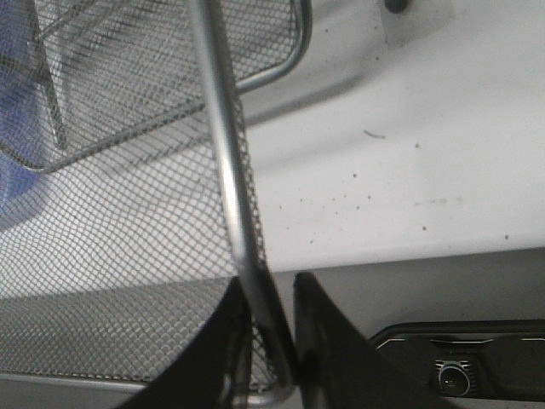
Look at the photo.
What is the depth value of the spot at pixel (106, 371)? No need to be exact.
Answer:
Roughly 174 millimetres.
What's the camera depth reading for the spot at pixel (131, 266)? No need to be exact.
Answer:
Close to 280 millimetres.
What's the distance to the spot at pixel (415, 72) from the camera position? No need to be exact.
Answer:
Somewhere near 187 millimetres.
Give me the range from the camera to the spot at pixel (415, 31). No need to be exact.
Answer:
It's about 186 millimetres away.
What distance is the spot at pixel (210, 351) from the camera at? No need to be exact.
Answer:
Close to 78 millimetres.
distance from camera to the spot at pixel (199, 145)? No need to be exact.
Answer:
Roughly 254 millimetres from the viewpoint.
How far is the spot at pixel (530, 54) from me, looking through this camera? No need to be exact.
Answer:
163 millimetres, roughly.
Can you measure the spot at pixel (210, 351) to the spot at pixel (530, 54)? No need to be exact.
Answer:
Roughly 164 millimetres in a straight line.
